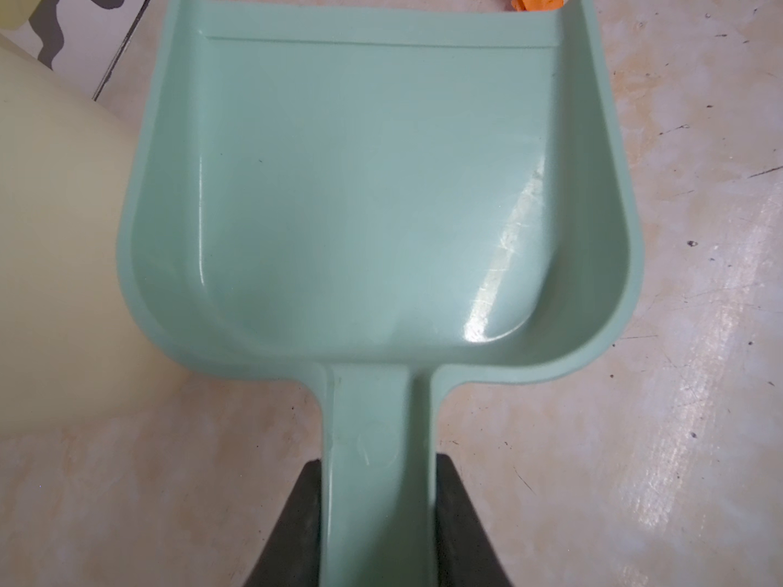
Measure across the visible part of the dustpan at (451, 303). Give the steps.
Physical size: about 12.5 cm
Opposite edges: (123, 295), (634, 309)
Size in pixels = sqrt((634 - 123)^2 + (309 - 295)^2) = 511 px
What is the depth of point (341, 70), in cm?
13.3
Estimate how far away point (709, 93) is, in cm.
24.5
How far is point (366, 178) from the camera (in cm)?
12.8
